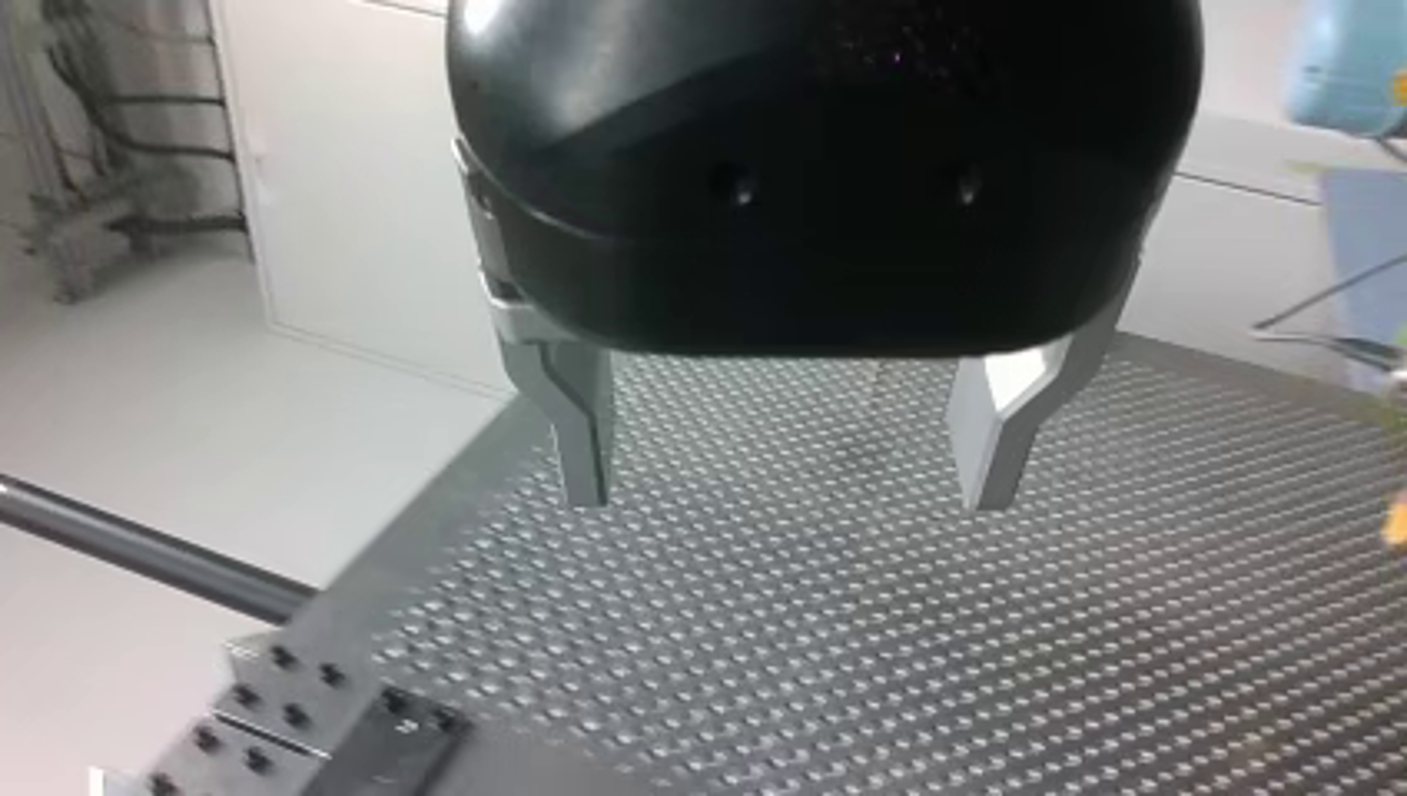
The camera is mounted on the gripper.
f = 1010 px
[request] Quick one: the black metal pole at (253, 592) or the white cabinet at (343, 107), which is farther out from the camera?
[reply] the white cabinet
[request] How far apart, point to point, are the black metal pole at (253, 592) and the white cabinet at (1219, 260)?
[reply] 56.3 inches
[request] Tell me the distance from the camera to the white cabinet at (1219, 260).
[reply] 60.4 inches
